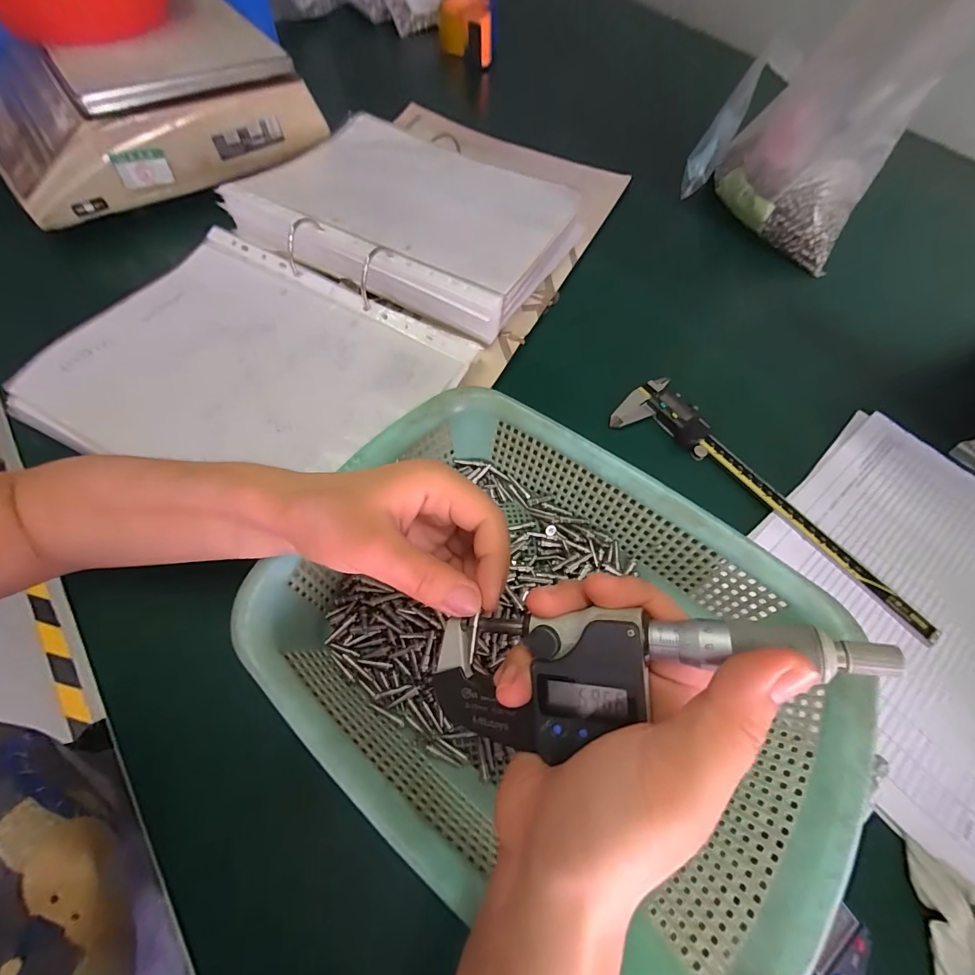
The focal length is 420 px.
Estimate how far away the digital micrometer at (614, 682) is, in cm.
15.4
